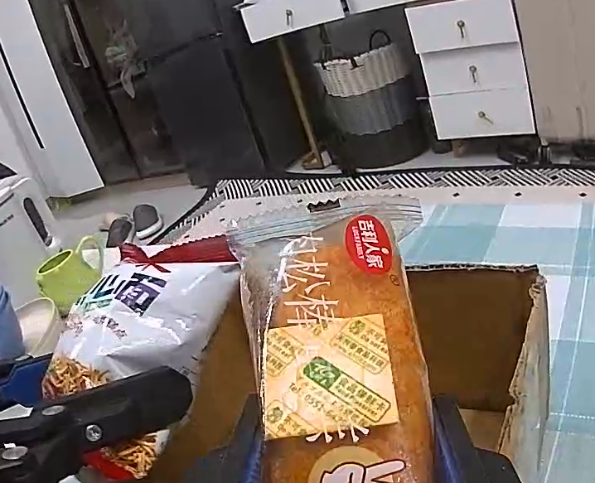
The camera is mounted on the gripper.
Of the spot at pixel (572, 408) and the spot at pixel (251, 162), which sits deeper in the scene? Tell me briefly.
The spot at pixel (251, 162) is more distant.
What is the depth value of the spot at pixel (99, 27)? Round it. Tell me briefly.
I'd say 2.5 meters.
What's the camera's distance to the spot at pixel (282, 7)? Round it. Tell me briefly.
It's 1.8 meters away.
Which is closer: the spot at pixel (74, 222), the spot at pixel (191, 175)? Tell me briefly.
The spot at pixel (191, 175), by the look of it.
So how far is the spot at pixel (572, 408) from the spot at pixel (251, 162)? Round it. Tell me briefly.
I get 2.1 meters.
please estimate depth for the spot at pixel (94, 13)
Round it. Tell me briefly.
I'd estimate 2.4 meters.
